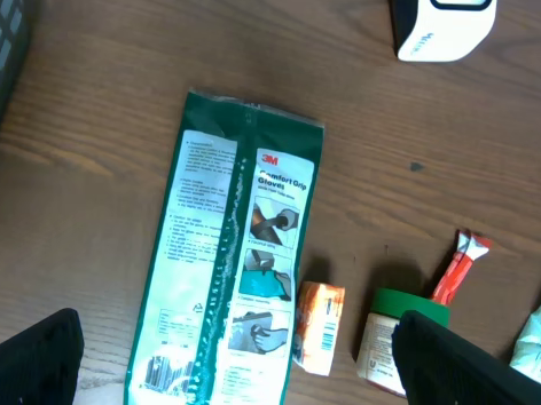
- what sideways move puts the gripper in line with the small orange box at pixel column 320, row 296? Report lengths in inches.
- Roughly 2.9 inches to the right.
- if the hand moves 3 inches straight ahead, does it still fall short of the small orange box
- yes
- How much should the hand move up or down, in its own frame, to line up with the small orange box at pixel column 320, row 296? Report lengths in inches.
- Move 5.7 inches down.
